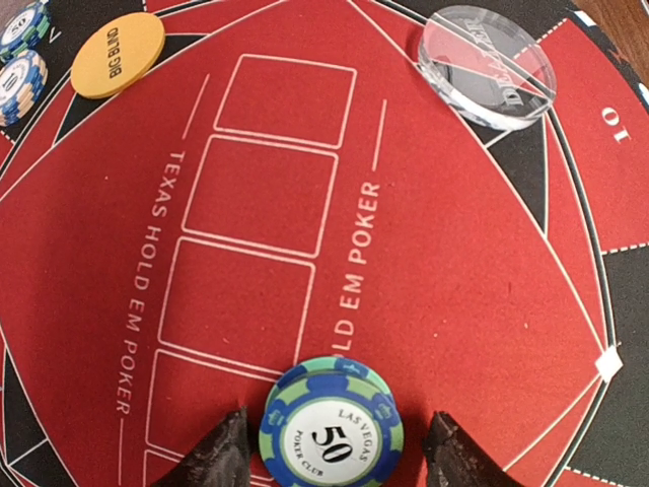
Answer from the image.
Please tell me the depth of point (x=400, y=329) as seen from the camera.
10.2 cm
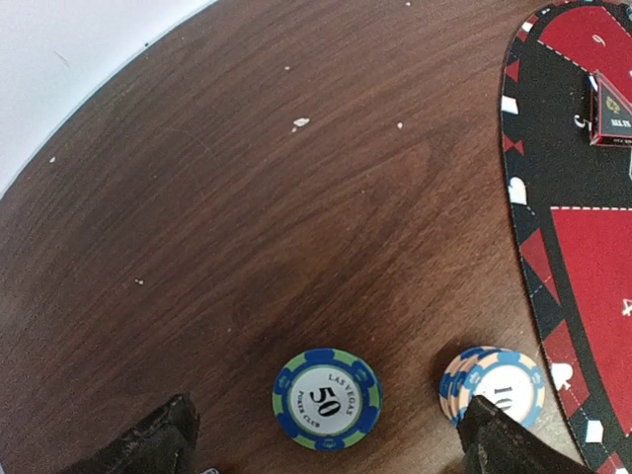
Please tell me the depth of point (x=507, y=16) as seen from the camera.
19.0 cm
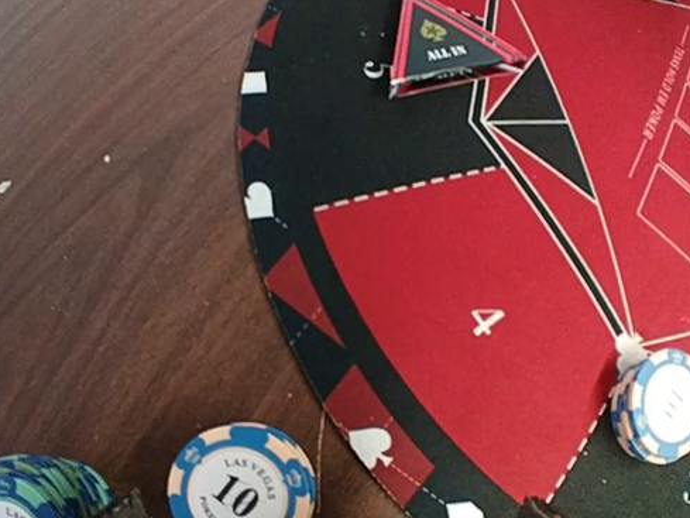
Please tell me the depth of point (x=58, y=65) as seen from the camera.
20.1 cm
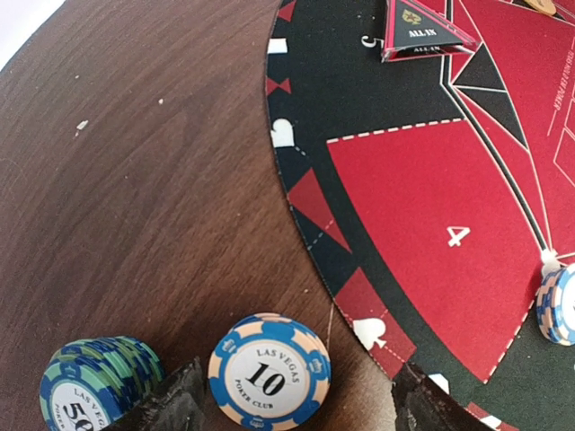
Please tell me the depth of point (x=484, y=108) as seen from the camera.
13.8 cm
